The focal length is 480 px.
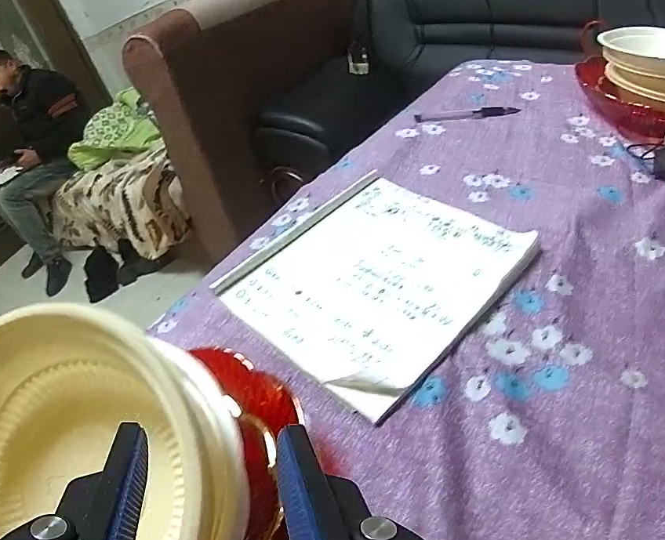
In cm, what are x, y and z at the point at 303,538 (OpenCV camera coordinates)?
(-0.3, 4.9, 7.9)

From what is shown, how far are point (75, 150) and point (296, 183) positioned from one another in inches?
44.64

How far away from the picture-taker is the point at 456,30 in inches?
53.64

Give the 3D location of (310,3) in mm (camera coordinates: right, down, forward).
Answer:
(-21, -924, 1499)

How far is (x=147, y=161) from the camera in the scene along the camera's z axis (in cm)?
175.9

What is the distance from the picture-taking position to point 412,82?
4.833 ft

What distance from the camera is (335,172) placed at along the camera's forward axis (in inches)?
18.92

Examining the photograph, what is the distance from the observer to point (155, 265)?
188.5cm

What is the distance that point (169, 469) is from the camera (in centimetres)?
17.3

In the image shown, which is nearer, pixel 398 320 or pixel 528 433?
pixel 528 433

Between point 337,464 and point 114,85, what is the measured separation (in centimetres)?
335.2

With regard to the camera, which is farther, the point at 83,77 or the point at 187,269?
the point at 83,77

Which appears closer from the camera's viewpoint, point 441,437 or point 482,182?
point 441,437

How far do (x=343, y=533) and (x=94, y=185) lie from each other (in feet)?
6.669

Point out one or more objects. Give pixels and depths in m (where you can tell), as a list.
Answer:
- red plates [255,391]: 0.238 m
- white notebook [380,280]: 0.339 m
- red plate [630,113]
- pen [465,115]: 0.525 m
- cream bowls [74,438]: 0.185 m

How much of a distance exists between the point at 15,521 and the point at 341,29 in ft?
5.922

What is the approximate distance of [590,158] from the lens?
1.364ft

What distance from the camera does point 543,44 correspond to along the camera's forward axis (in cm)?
121.0
